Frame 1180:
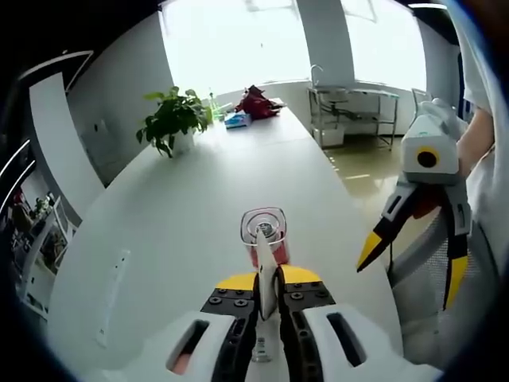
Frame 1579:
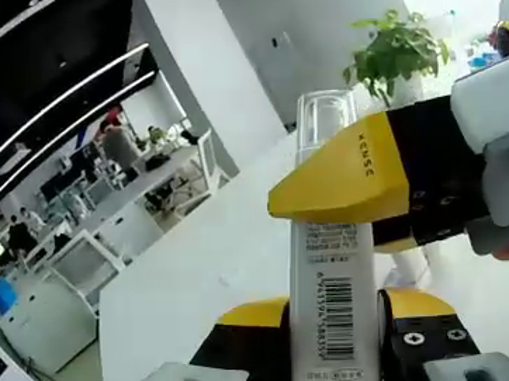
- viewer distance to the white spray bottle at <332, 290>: 8.7 centimetres
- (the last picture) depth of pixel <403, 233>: 9.9 centimetres
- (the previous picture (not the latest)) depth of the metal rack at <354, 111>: 184.1 centimetres
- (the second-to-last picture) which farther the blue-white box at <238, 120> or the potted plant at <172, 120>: the blue-white box
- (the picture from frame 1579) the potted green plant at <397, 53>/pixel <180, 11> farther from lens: pixel <180, 11>
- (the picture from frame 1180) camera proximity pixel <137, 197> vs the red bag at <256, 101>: pixel <137, 197>
